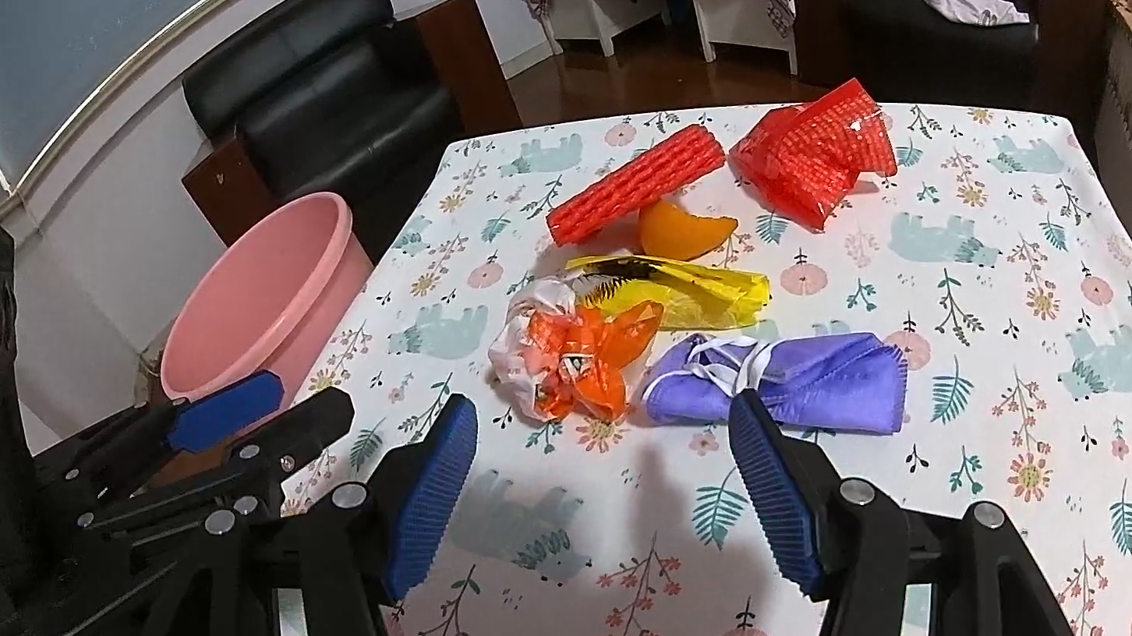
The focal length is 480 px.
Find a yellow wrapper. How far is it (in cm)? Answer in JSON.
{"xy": [698, 296], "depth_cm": 20.0}
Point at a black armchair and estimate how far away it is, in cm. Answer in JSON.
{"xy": [348, 100], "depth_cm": 132.3}
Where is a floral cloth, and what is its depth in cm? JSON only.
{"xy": [603, 606], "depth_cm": 13.7}
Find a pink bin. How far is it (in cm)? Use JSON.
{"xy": [270, 303], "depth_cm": 39.5}
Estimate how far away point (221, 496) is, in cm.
8.5
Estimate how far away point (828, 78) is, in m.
1.237
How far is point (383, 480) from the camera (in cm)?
8.0
